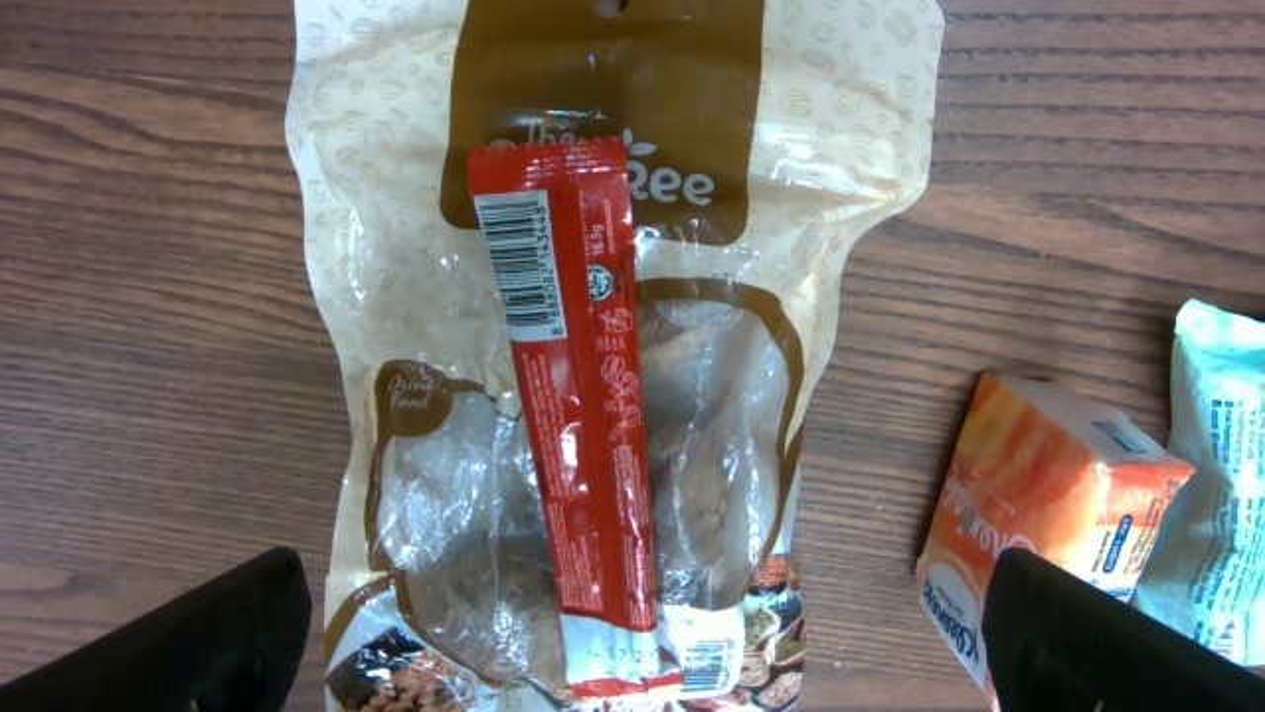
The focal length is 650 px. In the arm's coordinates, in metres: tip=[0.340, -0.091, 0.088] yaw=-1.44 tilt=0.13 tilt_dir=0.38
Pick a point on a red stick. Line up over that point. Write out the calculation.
Red stick: at (584, 418)
Where the gripper would land: (639, 421)
Offset right in the picture ≈ -0.013 m
Offset up in the picture ≈ 0.001 m
Picture right, in the arm's axes = (cos(yaw), sin(yaw)) = (cos(-1.44), sin(-1.44)) = (0.130, -0.991)
Picture up, in the arm's axes = (-sin(yaw), cos(yaw)) = (0.991, 0.130)
Move = offset right × picture right + offset up × picture up = -0.013 × (0.130, -0.991) + 0.001 × (0.991, 0.130) = (-0.001, 0.013) m
Target = tip + move = (0.340, -0.091) + (-0.001, 0.013) = (0.339, -0.078) m
Distance to move = √((-0.001)² + 0.013²) = 0.013 m
Already lined up (within 0.02 m)? 0.013 < 0.02, so yes
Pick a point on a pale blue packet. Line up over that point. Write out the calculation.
Pale blue packet: at (1226, 455)
Where the gripper would land: (639, 421)
Offset right in the picture ≈ 0.145 m
Offset up in the picture ≈ -0.009 m
Picture right, in the arm's axes = (cos(yaw), sin(yaw)) = (cos(-1.44), sin(-1.44)) = (0.130, -0.991)
Picture up, in the arm's axes = (-sin(yaw), cos(yaw)) = (0.991, 0.130)
Move = offset right × picture right + offset up × picture up = 0.145 × (0.130, -0.991) + (-0.009) × (0.991, 0.130) = (0.010, -0.145) m
Target = tip + move = (0.340, -0.091) + (0.010, -0.145) = (0.350, -0.236) m
Distance to move = √(0.010² + (-0.145)²) = 0.145 m
Already lined up (within 0.02 m)? 0.145 ≥ 0.02, so no
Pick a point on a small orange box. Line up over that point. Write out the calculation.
Small orange box: at (1048, 517)
Where the gripper would land: (639, 421)
Offset right in the picture ≈ 0.094 m
Offset up in the picture ≈ -0.017 m
Picture right, in the arm's axes = (cos(yaw), sin(yaw)) = (cos(-1.44), sin(-1.44)) = (0.130, -0.991)
Picture up, in the arm's axes = (-sin(yaw), cos(yaw)) = (0.991, 0.130)
Move = offset right × picture right + offset up × picture up = 0.094 × (0.130, -0.991) + (-0.017) × (0.991, 0.130) = (-0.005, -0.095) m
Target = tip + move = (0.340, -0.091) + (-0.005, -0.095) = (0.335, -0.186) m
Distance to move = √((-0.005)² + (-0.095)²) = 0.095 m
Already lined up (within 0.02 m)? 0.095 ≥ 0.02, so no
